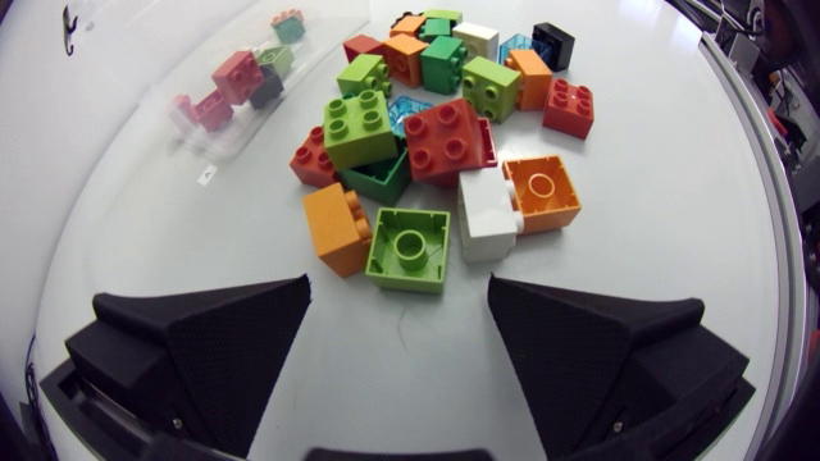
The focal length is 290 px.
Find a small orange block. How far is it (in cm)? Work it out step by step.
Pixel: (337, 218)
Endpoints: (313, 239), (367, 220)
Size in pixels = √((367 - 313)² + (239 - 220)²) = 57 px
Physical size ≈ 2.4 cm
Distance from the camera = focal length · physical size / size in pixels = 290 · 2.4 / 57 = 12.2 cm
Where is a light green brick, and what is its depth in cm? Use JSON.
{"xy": [365, 74], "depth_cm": 16.9}
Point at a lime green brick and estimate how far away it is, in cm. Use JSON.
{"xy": [408, 247], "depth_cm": 12.9}
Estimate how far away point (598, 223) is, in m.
0.129
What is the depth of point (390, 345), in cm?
11.9
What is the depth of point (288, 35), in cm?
19.1
